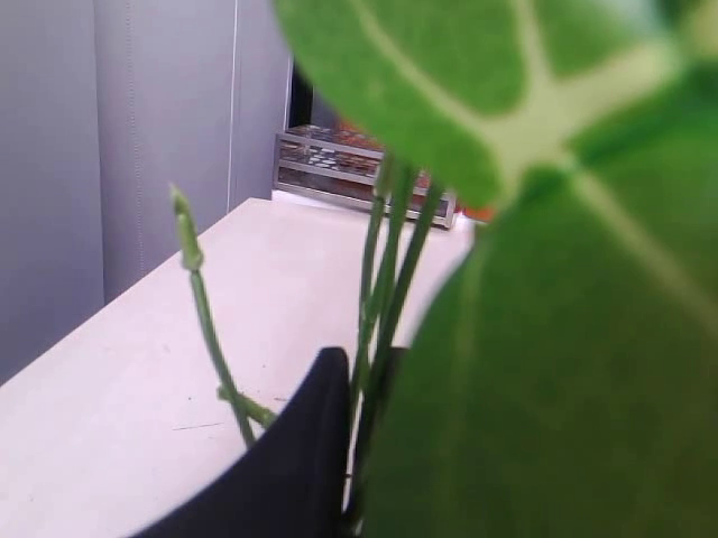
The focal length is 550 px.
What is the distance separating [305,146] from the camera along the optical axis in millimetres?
768

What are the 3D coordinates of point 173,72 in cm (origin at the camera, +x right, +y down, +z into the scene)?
(-38.6, -36.2, 117.0)

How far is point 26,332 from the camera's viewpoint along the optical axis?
839 millimetres

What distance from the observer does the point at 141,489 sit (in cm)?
27.7

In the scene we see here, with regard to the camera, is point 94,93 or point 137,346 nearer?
point 137,346

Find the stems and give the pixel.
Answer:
[387,281]

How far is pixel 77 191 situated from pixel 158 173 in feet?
0.97

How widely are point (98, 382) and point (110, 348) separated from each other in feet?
0.12

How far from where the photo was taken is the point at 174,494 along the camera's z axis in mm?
275

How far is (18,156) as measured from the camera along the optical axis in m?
0.75

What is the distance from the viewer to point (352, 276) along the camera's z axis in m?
0.52

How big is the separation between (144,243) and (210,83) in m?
0.44

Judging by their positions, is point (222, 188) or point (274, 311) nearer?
point (274, 311)

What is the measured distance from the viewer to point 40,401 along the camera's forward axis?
32.4cm

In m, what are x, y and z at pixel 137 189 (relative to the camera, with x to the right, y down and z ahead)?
(-0.438, -0.108, 1.108)

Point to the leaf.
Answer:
(561, 337)

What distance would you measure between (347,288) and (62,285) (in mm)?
618

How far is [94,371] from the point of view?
0.35m

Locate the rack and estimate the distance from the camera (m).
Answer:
(338, 163), 0.759 m
